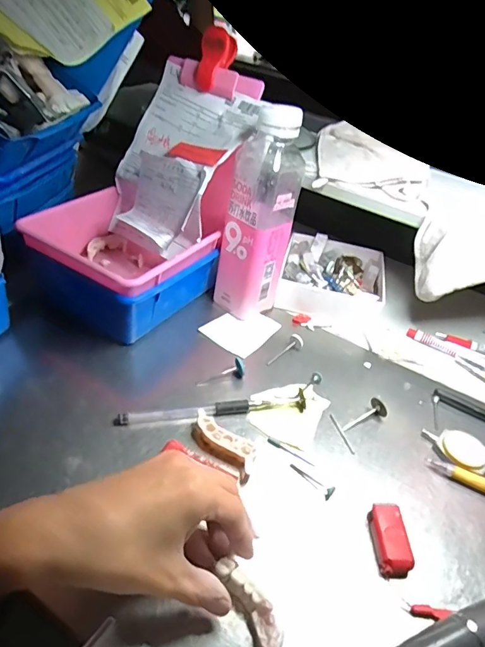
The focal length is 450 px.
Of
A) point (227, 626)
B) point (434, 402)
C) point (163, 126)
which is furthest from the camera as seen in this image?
point (163, 126)

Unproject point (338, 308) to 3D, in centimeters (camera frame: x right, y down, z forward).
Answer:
(11.5, -1.9, 54.6)

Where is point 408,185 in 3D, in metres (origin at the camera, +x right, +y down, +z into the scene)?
(0.185, -0.153, 0.504)

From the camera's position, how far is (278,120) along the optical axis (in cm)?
41.7

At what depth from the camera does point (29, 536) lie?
0.218m

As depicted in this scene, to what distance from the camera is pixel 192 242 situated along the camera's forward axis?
0.472m

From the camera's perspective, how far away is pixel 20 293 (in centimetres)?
48.5

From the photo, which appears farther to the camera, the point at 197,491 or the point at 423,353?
the point at 423,353

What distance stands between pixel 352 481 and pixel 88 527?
8.82 inches

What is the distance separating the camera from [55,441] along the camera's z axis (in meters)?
0.367

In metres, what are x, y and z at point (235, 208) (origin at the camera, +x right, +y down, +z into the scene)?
(-0.007, -0.116, 0.462)

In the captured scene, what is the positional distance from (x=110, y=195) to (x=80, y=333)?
0.563 feet

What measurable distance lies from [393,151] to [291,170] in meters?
0.191

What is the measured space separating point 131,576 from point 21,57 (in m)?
0.452

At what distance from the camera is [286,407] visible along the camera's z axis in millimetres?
419

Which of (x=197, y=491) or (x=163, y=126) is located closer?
(x=197, y=491)

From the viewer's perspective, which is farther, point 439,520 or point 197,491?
point 439,520

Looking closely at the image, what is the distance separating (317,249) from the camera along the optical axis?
0.605 metres

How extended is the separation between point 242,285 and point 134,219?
0.452 ft

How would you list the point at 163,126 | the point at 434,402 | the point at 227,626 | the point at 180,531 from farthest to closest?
the point at 163,126 > the point at 434,402 > the point at 227,626 > the point at 180,531

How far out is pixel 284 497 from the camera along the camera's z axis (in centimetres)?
35.2

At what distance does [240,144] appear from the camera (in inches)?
17.87

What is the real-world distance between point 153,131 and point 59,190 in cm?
14.3
